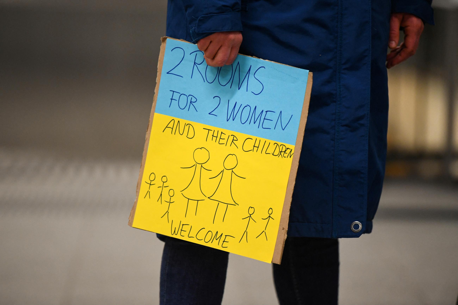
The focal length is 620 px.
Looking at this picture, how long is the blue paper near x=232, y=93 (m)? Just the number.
0.30

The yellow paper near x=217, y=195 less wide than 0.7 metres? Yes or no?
yes

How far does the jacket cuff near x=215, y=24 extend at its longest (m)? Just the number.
0.10

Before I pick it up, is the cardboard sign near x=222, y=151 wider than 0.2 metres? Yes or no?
yes

